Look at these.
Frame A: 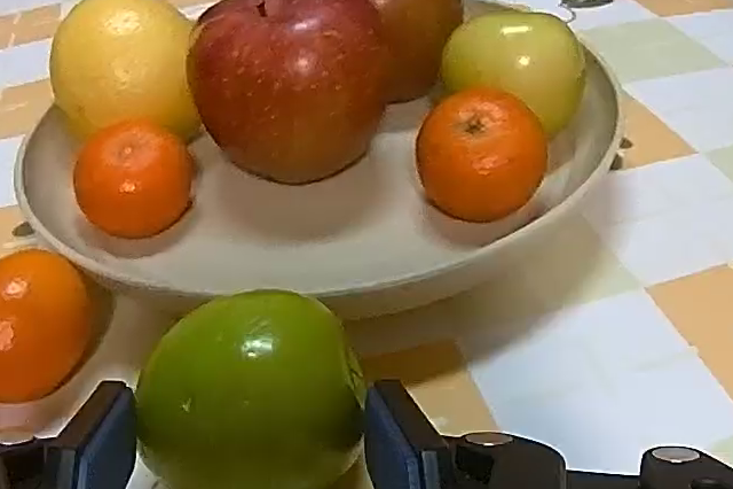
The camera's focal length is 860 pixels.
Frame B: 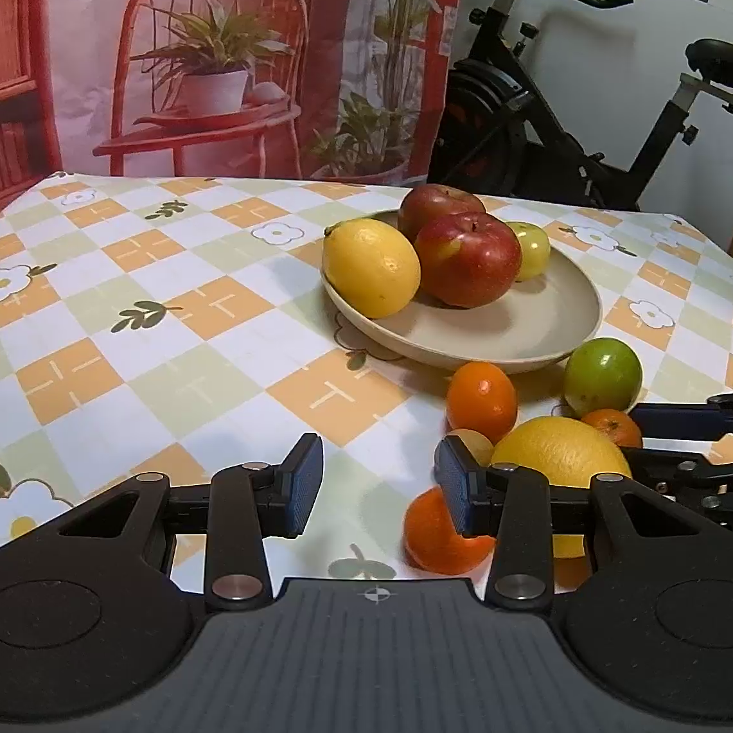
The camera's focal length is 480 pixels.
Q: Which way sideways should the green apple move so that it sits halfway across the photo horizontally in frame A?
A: Right.
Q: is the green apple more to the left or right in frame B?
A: Right.
